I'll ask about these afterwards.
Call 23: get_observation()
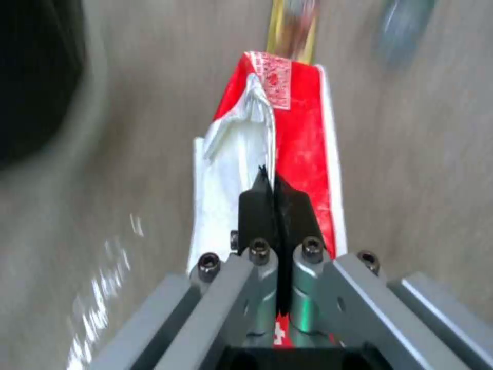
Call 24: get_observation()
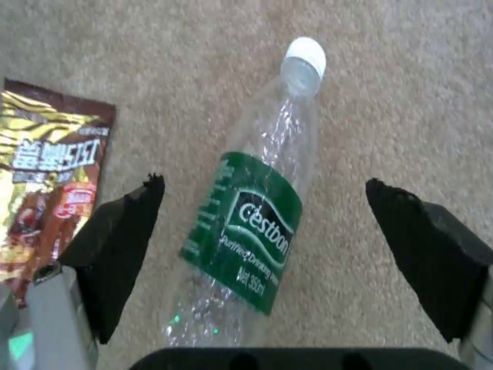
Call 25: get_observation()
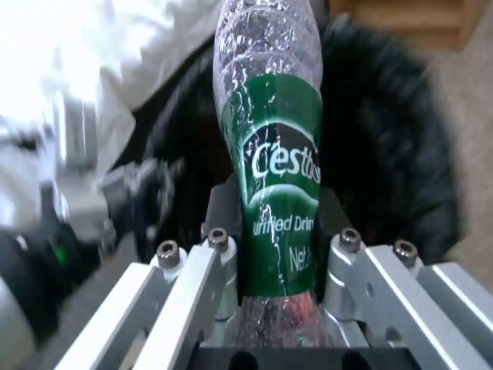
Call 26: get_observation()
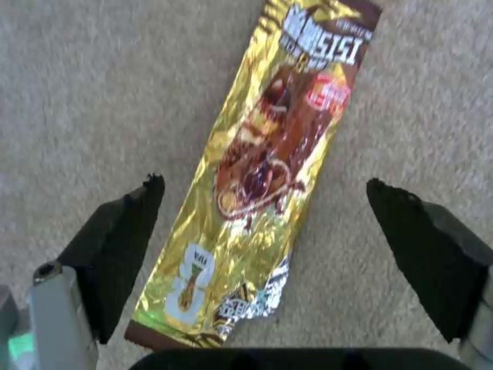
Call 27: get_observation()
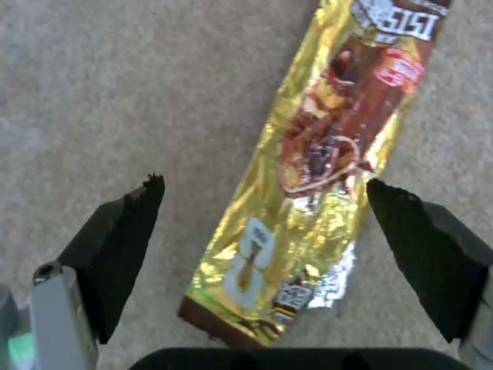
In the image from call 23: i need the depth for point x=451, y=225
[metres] 0.287
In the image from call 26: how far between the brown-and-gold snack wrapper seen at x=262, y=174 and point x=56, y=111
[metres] 0.141
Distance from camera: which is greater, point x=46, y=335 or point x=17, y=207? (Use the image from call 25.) point x=17, y=207
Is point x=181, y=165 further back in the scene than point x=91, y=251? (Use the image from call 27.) yes
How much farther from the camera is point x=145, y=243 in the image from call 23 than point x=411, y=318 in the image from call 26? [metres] 0.183
